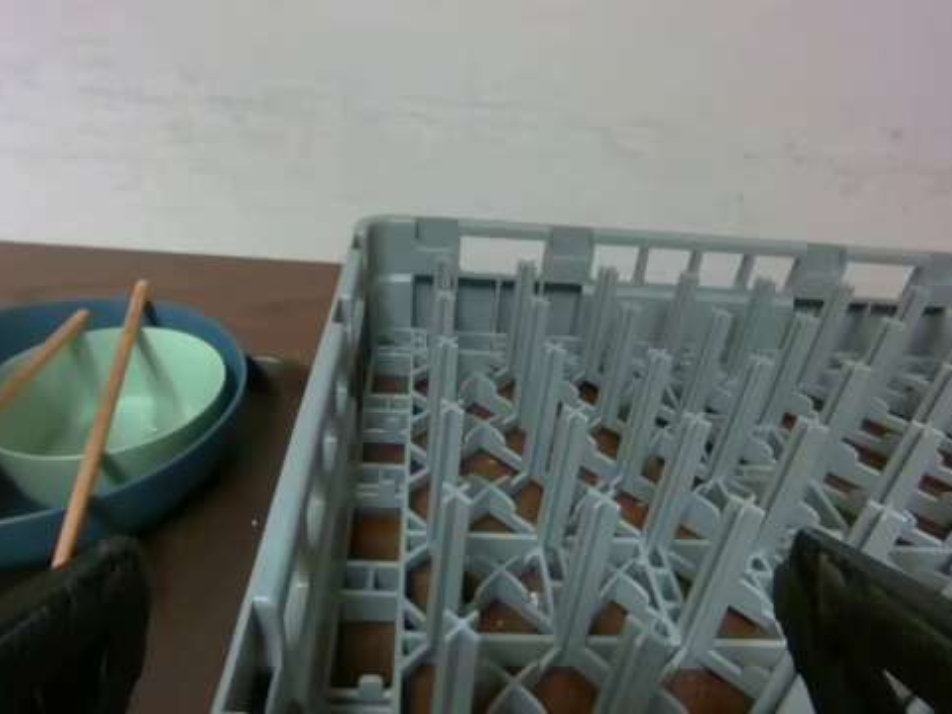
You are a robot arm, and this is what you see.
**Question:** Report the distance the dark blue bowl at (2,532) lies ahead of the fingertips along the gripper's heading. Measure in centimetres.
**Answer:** About 12.8 cm along the axis.

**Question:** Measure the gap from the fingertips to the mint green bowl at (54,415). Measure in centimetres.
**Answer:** approx 34.2 cm

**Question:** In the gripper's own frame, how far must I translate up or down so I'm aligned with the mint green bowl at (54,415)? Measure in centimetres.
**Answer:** Move 10.8 cm down.

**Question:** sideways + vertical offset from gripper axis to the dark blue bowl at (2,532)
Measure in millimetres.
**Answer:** Move the gripper 179 mm left and 98 mm down.

